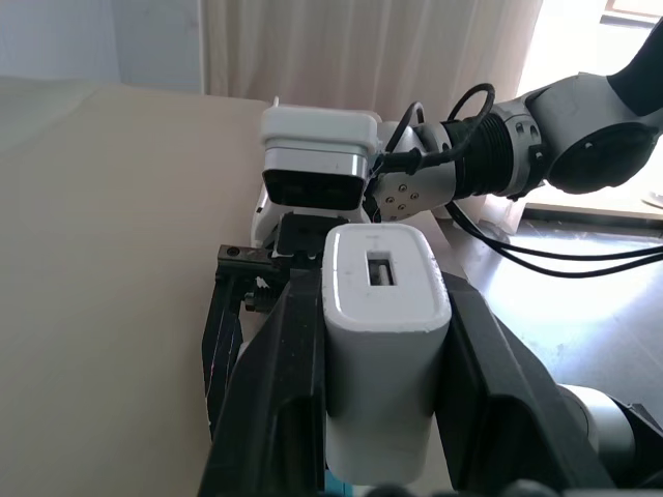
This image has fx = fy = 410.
Of the white charger at pixel (382, 341) and pixel (626, 367), nearest the camera position is the white charger at pixel (382, 341).
Pixel (614, 123) sits 246 millimeters from the camera.
In the depth comparison of pixel (186, 351) and pixel (339, 70), the closer one is pixel (186, 351).
In this image, the depth of pixel (20, 172) is roughly 344 millimeters.
The scene depth at pixel (288, 352) is 66 millimeters.
The distance between the lens and pixel (326, 346) is 72 millimeters.
The distance from pixel (326, 346) to the white charger at pixel (382, 341) is 11 millimeters.
